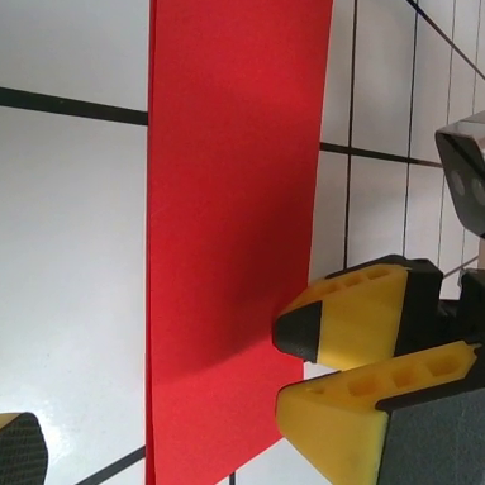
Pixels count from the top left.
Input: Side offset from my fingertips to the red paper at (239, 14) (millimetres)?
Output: 13 millimetres to the left.
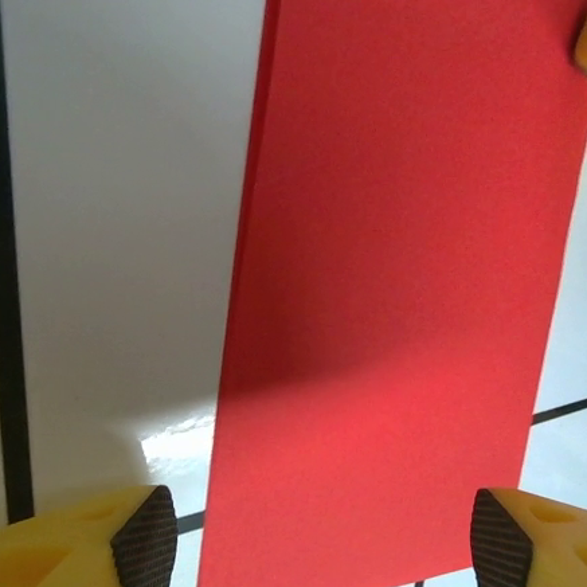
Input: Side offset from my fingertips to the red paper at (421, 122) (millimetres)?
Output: 20 millimetres to the right.
